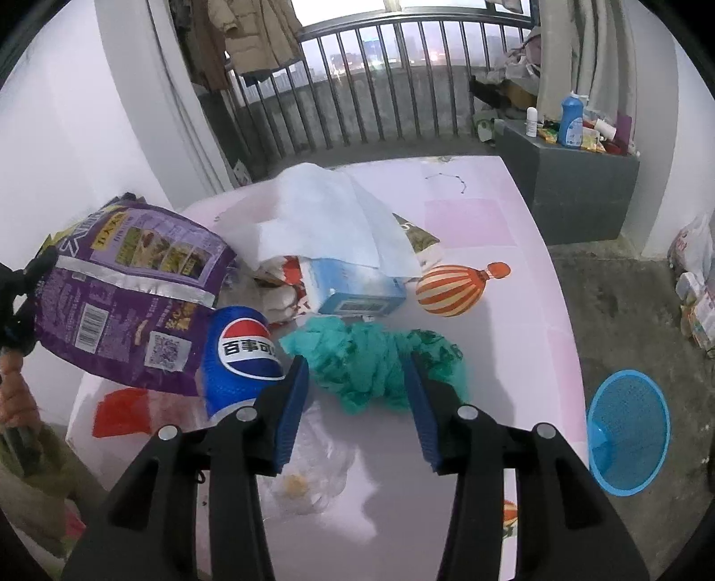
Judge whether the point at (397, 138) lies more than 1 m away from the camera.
yep
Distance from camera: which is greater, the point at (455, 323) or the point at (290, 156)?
point at (290, 156)
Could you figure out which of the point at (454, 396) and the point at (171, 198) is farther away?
point at (171, 198)
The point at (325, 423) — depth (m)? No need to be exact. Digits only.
0.19
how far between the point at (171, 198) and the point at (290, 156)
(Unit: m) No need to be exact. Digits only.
1.59
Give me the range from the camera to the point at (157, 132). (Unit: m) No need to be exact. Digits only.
0.81
